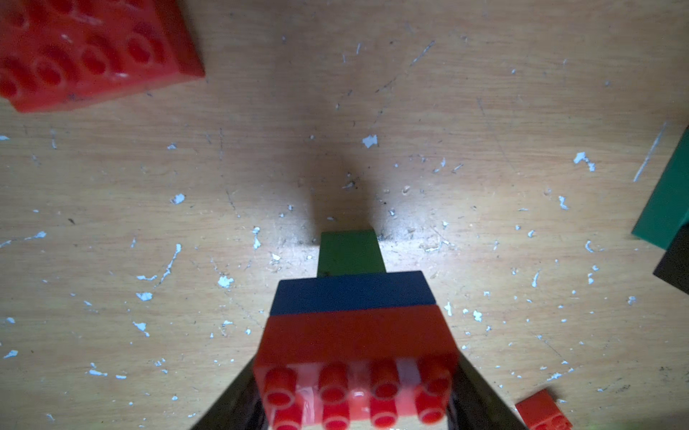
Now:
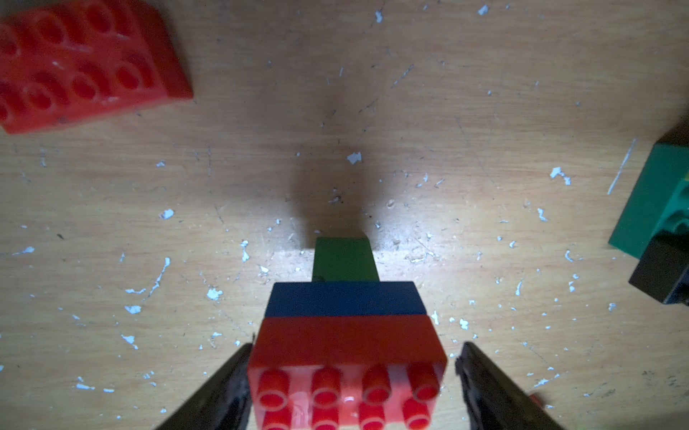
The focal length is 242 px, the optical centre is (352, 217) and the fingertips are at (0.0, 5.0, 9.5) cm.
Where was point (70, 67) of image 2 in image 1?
[79, 40]
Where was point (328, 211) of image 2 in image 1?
[342, 197]
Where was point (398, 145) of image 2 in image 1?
[416, 127]
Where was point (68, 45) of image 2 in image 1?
[77, 16]
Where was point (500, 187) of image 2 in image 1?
[521, 173]
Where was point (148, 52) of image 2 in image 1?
[158, 24]
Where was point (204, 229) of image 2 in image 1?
[216, 214]
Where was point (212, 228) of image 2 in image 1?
[223, 214]
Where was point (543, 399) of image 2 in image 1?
[555, 393]
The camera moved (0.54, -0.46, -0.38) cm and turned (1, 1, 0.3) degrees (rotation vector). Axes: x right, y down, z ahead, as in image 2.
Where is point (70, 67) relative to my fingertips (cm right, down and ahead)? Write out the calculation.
Same point in image 1: (79, 40)
Lens distortion: small
Corrected for the turn = (79, 40) rotated by (-1, -1, -0.3) degrees = (72, 44)
Disparity in y = 44 - 67 = -23 px
Pixels from centre = 44 - 217 = -173 px
Depth = (focal length · move down - pixels from centre · move ahead) / disparity = (242 · (-0.46) - (-173) · (-0.38)) / (-23) = (-111.32 - 65.74) / (-23) = -177.06 / (-23) = 7.7 cm
Right of the camera ≈ -9.0 cm
Down from the camera ≈ -4.5 cm
From the fingertips = (right, down, depth) - fingertips = (-9.0, -4.5, 7.7) - (0.0, 5.0, 9.5) = (-9.0, -9.5, -1.8) cm
Is that point where the fingertips would close? no
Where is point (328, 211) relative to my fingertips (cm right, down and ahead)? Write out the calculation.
Same point in image 1: (342, 197)
Lens distortion: small
Corrected for the turn = (342, 197) rotated by (-1, -1, -0.3) degrees = (338, 201)
Disparity in x = 338 - 328 = 10 px
Pixels from centre = 338 - 352 = -14 px
Depth = (focal length · move right - pixels from centre · move ahead) / disparity = (242 · 0.54 - (-14) · (-0.38)) / 10 = (130.68 - 5.32) / 10 = 125.36 / 10 = 12.5 cm
Right of the camera = (x - centre x) · depth / focal length = (328 - 352) · 12.5 / 242 = -1.2 cm
Down from the camera = (y - centre y) · depth / focal length = (211 - 217) · 12.5 / 242 = -0.3 cm
From the fingertips = (right, down, depth) - fingertips = (-1.2, -0.3, 12.5) - (0.0, 5.0, 9.5) = (-1.2, -5.3, 3.0) cm
Is that point where the fingertips would close? no
